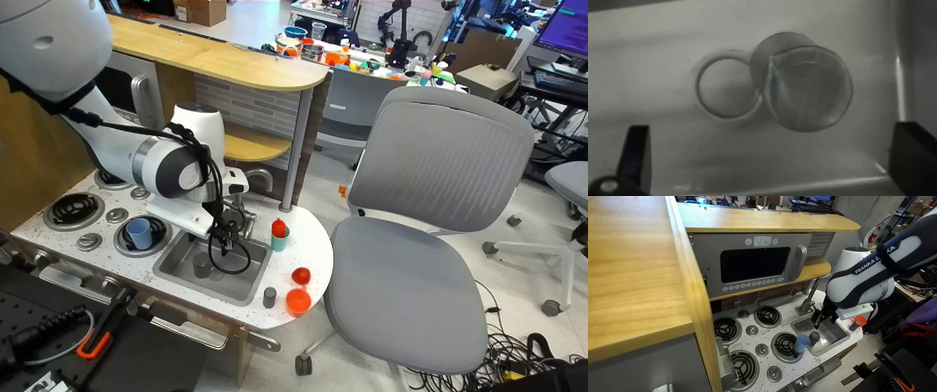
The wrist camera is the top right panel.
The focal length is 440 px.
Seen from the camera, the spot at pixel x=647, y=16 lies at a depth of 0.257 m.
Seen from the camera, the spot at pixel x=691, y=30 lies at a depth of 0.258 m.
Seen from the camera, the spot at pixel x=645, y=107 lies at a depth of 0.267 m.
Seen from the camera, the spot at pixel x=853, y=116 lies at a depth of 0.273 m.
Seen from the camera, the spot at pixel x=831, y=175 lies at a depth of 0.279 m.
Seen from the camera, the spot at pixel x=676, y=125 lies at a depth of 0.269 m.
